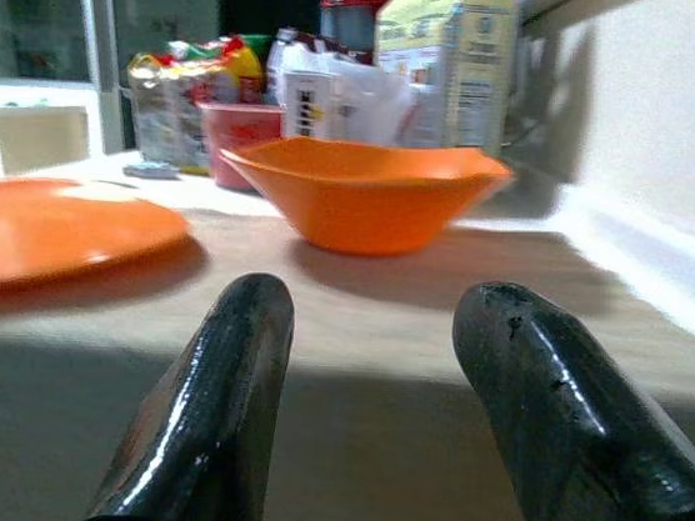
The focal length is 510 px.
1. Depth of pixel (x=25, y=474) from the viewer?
It's roughly 8.4 in from the lens.
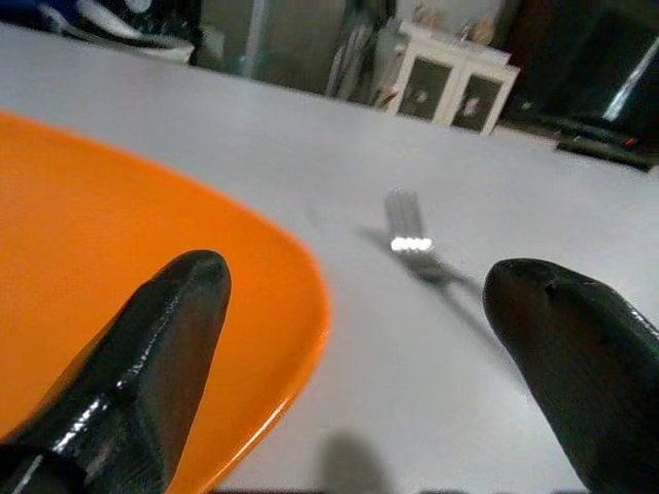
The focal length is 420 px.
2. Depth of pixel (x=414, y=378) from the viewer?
It's roughly 5.5 in from the lens.
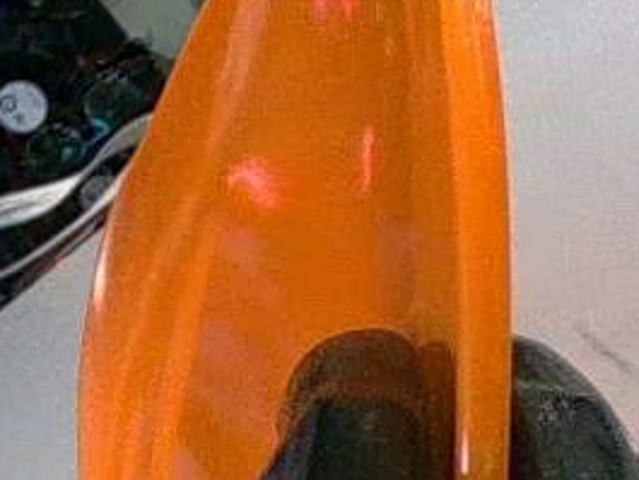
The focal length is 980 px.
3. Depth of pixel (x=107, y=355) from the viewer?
It's roughly 8.9 in from the lens.
